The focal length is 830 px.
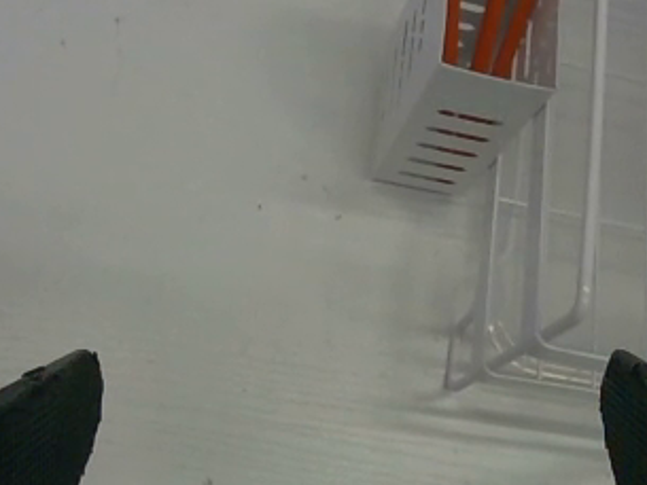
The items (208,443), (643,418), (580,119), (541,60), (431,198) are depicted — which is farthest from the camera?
(580,119)

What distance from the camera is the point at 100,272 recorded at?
0.38m

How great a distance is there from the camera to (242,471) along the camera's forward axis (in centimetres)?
36.3

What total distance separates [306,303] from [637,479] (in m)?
0.28

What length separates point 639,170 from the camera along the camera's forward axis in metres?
0.45

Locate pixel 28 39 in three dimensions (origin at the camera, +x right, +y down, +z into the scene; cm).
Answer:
(-14.3, -9.9, 41.8)

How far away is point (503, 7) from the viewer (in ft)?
1.12

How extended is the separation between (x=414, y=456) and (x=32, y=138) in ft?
0.76

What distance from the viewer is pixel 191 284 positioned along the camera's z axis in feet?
1.27

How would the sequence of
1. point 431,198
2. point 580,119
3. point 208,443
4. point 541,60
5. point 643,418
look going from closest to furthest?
point 643,418, point 541,60, point 208,443, point 431,198, point 580,119

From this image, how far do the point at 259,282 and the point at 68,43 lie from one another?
15.3cm

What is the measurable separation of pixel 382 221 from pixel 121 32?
0.531ft

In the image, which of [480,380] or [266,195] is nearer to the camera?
[480,380]

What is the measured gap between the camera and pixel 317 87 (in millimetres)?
434

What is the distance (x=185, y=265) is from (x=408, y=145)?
0.12 m

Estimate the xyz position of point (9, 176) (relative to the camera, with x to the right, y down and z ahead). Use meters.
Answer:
(-0.144, -0.030, 0.393)

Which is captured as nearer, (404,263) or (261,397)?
(261,397)

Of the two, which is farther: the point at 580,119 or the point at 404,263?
the point at 580,119

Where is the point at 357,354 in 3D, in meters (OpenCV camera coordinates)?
(0.017, 0.053, 0.389)

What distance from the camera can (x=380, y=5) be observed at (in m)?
0.46

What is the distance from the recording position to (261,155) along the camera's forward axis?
1.366 ft

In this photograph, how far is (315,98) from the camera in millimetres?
432

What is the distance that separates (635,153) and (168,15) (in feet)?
0.86
